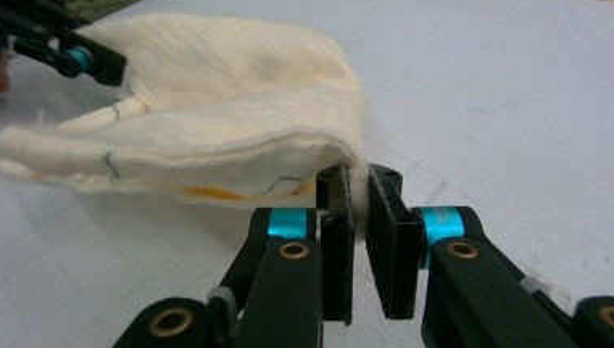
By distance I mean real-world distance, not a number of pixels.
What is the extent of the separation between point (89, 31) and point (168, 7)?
16.6 cm

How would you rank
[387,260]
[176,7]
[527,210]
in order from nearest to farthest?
[387,260] < [527,210] < [176,7]

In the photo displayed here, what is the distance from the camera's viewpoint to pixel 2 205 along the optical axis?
21.4 centimetres

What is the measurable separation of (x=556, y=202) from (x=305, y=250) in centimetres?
16.1

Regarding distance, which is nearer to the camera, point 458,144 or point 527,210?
point 527,210

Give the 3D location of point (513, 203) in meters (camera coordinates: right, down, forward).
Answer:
(0.104, 0.015, 0.172)

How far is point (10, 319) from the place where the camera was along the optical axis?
0.537 ft

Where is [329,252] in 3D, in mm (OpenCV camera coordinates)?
(5, 17, 78)

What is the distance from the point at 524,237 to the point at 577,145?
7.6 cm

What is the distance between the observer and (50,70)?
321mm

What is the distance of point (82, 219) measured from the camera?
0.652ft

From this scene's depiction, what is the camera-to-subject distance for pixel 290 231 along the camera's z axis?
8.1 cm

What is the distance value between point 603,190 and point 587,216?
0.82 inches

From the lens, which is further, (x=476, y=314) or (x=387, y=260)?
(x=387, y=260)

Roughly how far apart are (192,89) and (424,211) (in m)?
0.205

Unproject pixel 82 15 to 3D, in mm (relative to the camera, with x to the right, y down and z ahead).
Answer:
(-232, -164, 372)

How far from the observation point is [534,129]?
0.667 ft

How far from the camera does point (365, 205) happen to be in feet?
0.356

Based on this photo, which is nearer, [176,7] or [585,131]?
[585,131]

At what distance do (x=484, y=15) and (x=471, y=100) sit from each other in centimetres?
12.2

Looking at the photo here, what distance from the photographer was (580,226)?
159 millimetres

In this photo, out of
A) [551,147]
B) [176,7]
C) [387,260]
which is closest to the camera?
[387,260]

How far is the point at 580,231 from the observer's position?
0.518 feet
